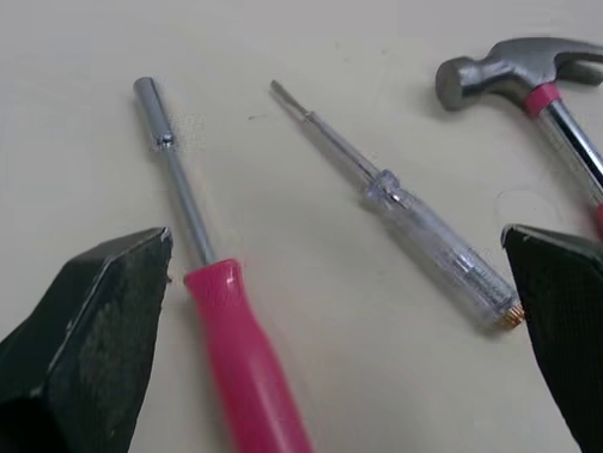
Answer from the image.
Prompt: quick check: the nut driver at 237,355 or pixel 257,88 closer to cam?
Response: The nut driver at 237,355 is the nearer one.

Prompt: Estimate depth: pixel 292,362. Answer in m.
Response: The depth is 0.136 meters.

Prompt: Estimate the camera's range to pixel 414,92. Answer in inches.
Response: About 7.4 inches.

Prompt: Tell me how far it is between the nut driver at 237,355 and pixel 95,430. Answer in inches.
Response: The distance is about 2.5 inches.

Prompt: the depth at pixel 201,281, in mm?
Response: It's about 136 millimeters away.

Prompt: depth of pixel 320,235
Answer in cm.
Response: That's 15.7 centimeters.

